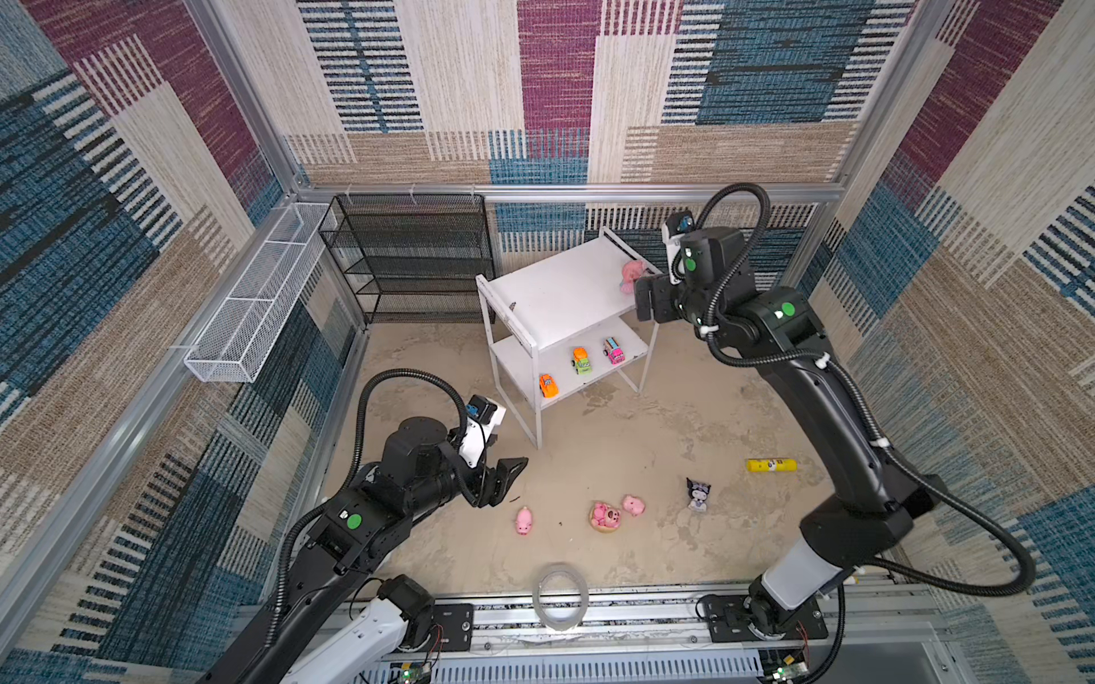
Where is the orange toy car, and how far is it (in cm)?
(549, 387), 84.5 cm
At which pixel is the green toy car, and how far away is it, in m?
(580, 361), 0.884 m
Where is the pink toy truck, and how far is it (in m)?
(614, 354), 0.899 m
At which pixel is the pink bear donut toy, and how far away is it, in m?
(604, 518), 0.837 m
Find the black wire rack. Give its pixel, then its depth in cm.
(405, 257), 112.0 cm
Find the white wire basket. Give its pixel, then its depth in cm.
(234, 343), 72.0 cm
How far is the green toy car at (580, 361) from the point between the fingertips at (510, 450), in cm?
27.0
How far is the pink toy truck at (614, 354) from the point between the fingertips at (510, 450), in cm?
32.6
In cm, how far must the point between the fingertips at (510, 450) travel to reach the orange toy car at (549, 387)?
19.0
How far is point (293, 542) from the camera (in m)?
0.450
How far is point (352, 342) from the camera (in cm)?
123.6
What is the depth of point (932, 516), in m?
0.764
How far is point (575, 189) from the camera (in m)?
0.986
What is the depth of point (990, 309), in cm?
65.0
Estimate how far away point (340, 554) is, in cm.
44.8
